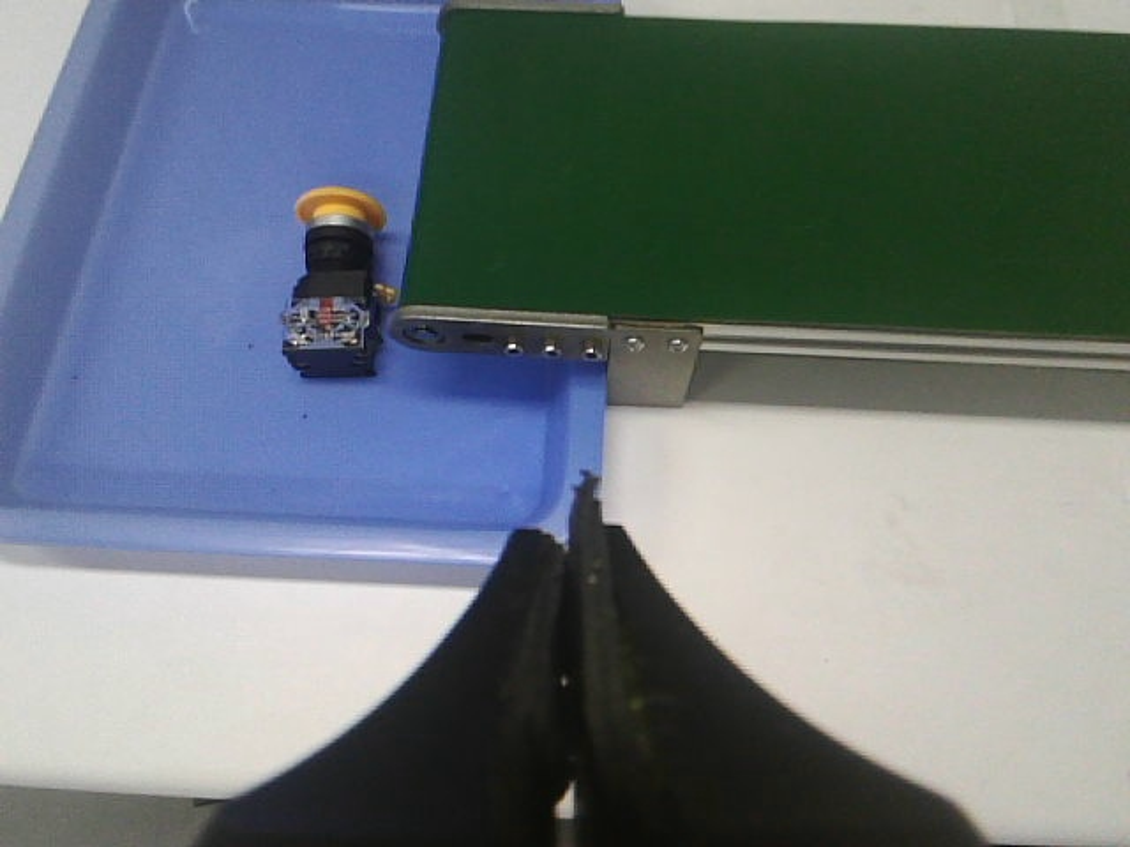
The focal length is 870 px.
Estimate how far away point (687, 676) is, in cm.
7.4
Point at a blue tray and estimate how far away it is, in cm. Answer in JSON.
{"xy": [106, 265], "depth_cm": 39.7}
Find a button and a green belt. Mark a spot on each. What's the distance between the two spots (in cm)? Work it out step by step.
Button: pixel (332, 288), depth ~ 36.1 cm
Green belt: pixel (777, 177), depth ~ 33.2 cm
Difference in the image plane ~ 18.1 cm
Depth difference = 36.1 - 33.2 = 2.9 cm
Straight-line distance = sqrt(difference in the image plane**2 + depth difference**2) = sqrt(18.1**2 + 2.9**2) = 18.3 cm
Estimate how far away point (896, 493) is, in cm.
35.3
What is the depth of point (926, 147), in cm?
33.6
